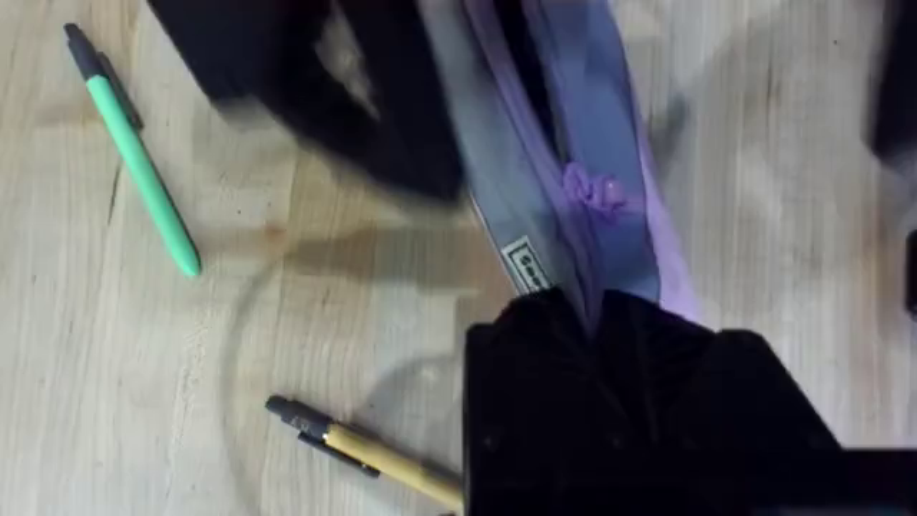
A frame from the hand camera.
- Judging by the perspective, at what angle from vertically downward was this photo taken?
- 6 deg
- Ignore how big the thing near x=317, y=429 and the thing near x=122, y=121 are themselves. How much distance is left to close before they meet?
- 72mm
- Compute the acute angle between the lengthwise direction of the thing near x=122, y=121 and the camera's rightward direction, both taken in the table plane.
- 63 deg
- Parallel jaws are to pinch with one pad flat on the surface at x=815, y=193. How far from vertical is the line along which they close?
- 0 deg
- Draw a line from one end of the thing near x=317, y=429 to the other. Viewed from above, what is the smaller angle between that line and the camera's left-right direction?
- 27 deg
